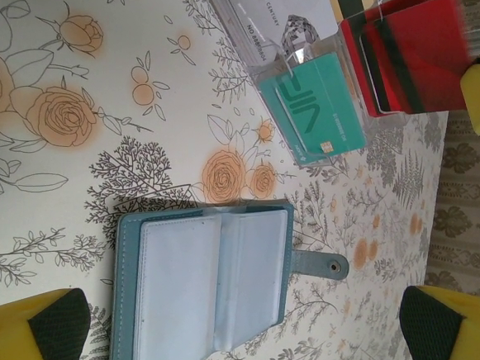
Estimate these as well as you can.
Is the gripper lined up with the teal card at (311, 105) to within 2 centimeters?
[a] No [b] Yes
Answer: a
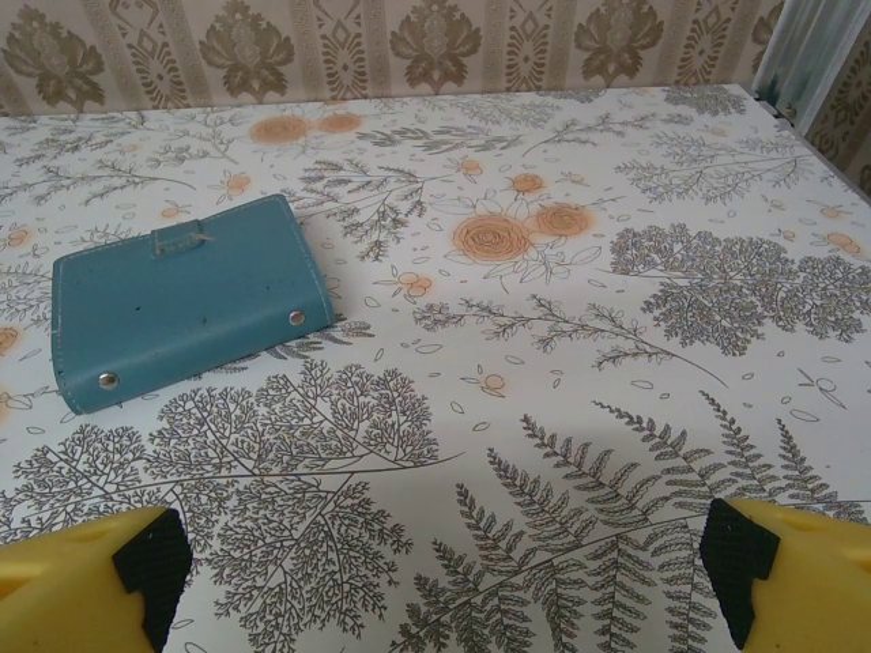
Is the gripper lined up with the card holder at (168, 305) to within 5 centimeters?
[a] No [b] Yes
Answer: a
